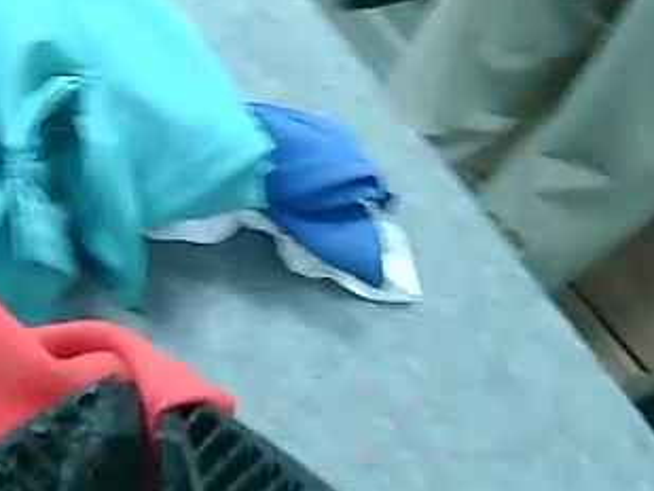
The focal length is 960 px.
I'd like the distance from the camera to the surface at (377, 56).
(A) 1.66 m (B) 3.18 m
A
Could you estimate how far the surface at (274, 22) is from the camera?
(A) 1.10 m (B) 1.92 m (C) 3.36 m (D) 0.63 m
D
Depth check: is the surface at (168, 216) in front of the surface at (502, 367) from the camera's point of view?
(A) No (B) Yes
B
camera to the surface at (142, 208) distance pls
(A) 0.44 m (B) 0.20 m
A
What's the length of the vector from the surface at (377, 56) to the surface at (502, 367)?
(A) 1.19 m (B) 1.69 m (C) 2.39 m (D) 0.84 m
A
